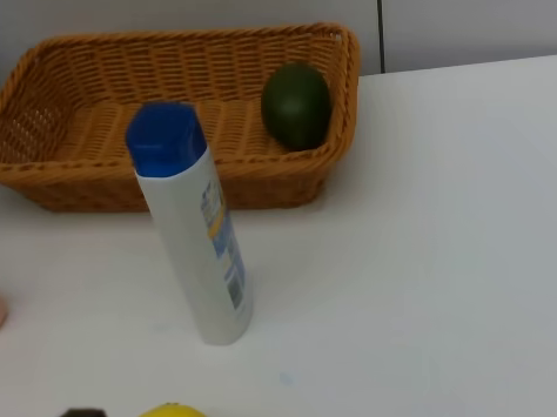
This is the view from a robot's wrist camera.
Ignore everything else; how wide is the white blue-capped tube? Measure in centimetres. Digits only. 4.1
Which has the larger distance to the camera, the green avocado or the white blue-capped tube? green avocado
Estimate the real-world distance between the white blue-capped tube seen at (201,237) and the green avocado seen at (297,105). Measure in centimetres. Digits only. 19.9
